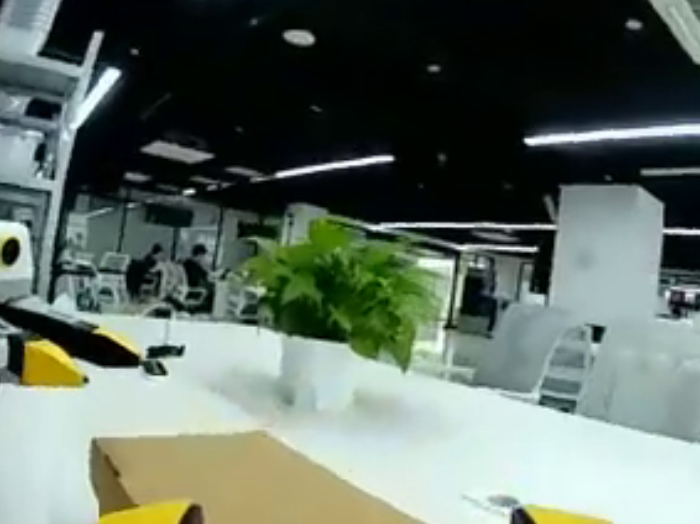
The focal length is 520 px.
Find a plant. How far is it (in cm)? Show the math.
Pixel: (337, 285)
Opposite edges: (253, 260), (433, 315)
Apparent span = sqrt((433 - 253)^2 + (315 - 260)^2) = 188 px
Physical span: about 34.4 cm
Depth = focal length * physical span / apparent span = 520 * 34.4 / 188 = 95.1 cm
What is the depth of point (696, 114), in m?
3.050
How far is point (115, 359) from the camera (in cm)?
36.0
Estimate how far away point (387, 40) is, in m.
3.237
